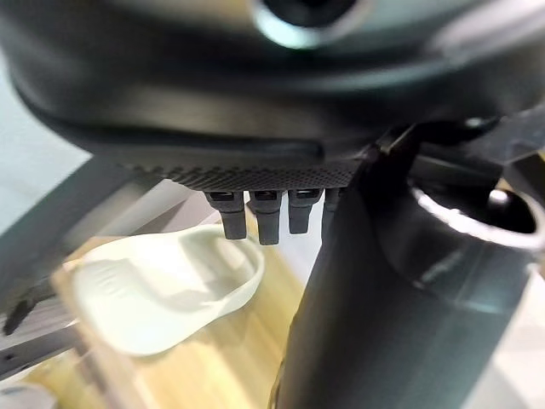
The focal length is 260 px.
Looking at this photo, what's the depth of the spot at column 319, row 61? Reply in plain English. Relative to the camera, the spot at column 319, row 61 sits at a depth of 4.6 cm.
Looking at this photo, what's the depth of the spot at column 405, row 340? Reply in plain English. The spot at column 405, row 340 lies at roughly 6.1 cm from the camera.
Give me the difference in range between the spot at column 129, row 173 and the spot at column 343, row 201, the first being farther. Reply in plain English. The range offset of the spot at column 129, row 173 beyond the spot at column 343, row 201 is 6.8 cm.
Work out how far the spot at column 405, row 340 is from the spot at column 343, row 201. Reply in plain English. The real-world distance between the spot at column 405, row 340 and the spot at column 343, row 201 is approximately 3.6 cm.
